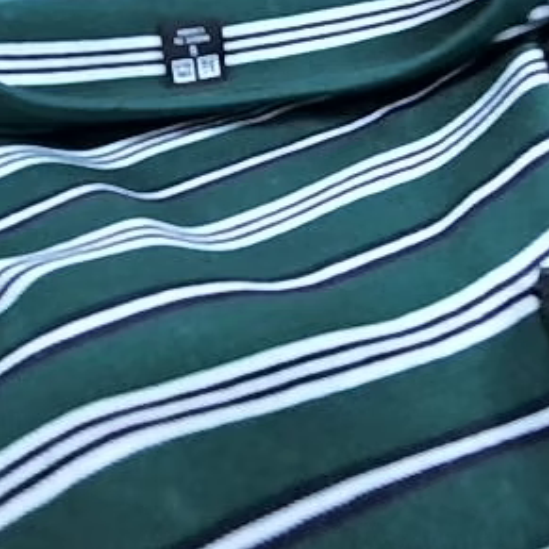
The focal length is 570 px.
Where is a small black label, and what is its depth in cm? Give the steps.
Pixel: (193, 48)
Edges: (190, 23), (197, 81)
Span in pixels = √((197 − 190)² + (81 − 23)²) = 58 px
True span ≈ 1.6 cm
Distance from the camera = focal length × true span / span in pixels = 570 × 1.6 / 58 = 15.7 cm
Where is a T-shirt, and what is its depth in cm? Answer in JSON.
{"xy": [265, 176], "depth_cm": 13.4}
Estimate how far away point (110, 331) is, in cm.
9.7
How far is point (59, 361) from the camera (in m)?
0.094
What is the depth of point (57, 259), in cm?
11.1
